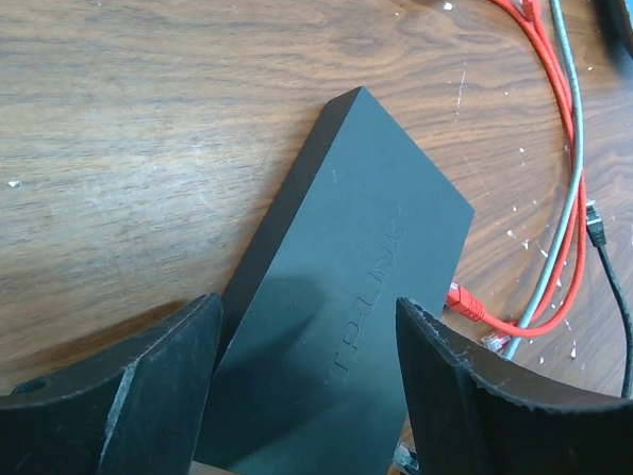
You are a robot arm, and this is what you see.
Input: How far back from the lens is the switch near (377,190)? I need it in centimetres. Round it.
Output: It's about 18cm away.
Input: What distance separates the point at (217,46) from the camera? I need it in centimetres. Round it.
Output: The depth is 17cm.
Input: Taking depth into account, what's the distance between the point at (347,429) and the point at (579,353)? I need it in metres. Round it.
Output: I'd say 0.30m.
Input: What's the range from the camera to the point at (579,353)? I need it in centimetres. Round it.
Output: Depth: 36cm.
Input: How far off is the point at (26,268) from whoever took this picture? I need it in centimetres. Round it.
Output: I'd estimate 13cm.
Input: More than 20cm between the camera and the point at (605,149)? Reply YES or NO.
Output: YES
